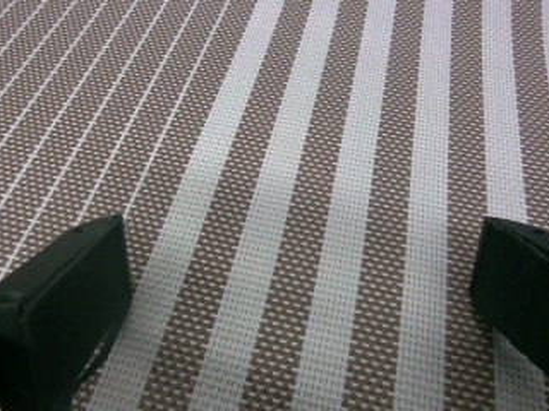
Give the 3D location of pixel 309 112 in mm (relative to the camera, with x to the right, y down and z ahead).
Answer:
(12, -32, 128)

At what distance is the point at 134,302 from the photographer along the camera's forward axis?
9.6 cm

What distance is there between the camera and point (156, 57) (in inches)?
5.51

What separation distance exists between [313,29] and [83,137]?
0.10 meters

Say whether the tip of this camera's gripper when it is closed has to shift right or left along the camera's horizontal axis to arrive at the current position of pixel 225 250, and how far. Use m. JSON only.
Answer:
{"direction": "left", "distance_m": 0.020}

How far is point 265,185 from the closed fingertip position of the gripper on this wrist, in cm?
1.5

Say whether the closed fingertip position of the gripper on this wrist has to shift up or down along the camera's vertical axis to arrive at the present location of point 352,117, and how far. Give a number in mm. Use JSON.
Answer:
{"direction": "up", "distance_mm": 36}

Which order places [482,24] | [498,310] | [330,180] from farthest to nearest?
[482,24]
[330,180]
[498,310]

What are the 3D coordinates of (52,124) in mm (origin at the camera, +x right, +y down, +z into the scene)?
(-76, -28, 124)

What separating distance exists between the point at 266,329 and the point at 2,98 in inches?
4.85

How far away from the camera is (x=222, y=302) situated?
9.7cm

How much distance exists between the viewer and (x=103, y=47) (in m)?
0.14

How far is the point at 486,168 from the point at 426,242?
1.36 inches

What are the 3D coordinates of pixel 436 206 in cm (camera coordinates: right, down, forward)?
(4.8, 0.0, 11.1)

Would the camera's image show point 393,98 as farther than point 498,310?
Yes

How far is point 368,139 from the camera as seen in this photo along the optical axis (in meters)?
0.12

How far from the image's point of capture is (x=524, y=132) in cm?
12.5

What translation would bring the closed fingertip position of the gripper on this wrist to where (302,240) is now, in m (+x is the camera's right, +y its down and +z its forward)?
(0.002, 0.003, -0.007)

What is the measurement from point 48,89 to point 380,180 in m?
0.12

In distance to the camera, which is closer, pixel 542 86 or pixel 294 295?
pixel 294 295

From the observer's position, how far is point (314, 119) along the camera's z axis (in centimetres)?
12.6

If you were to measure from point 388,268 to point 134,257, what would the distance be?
0.07 meters

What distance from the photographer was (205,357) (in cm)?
9.1

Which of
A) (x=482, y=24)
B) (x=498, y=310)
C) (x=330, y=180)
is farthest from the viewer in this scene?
(x=482, y=24)

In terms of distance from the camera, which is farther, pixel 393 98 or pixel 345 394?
pixel 393 98

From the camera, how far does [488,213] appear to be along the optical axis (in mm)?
110

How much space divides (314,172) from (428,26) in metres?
0.09
